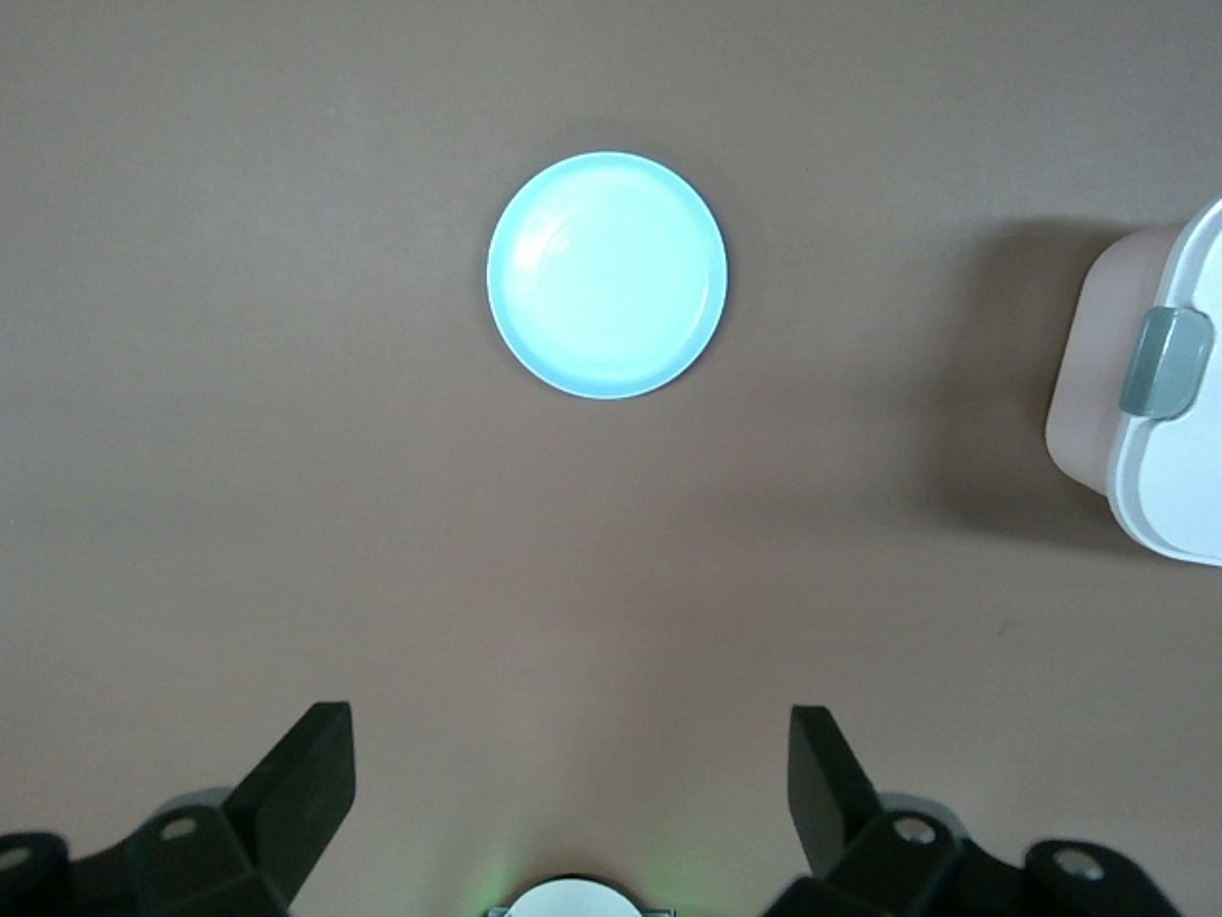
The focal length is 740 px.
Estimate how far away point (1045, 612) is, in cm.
63.7
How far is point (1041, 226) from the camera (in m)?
0.57
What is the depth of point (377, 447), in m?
0.62
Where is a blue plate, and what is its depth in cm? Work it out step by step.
Position in the image: (608, 249)
Endpoints: (607, 153), (607, 398)
Apparent span = 398 - 153 = 245 px
True span ≈ 18.4 cm
Depth = focal length · true span / apparent span = 740 · 18.4 / 245 = 55.6 cm
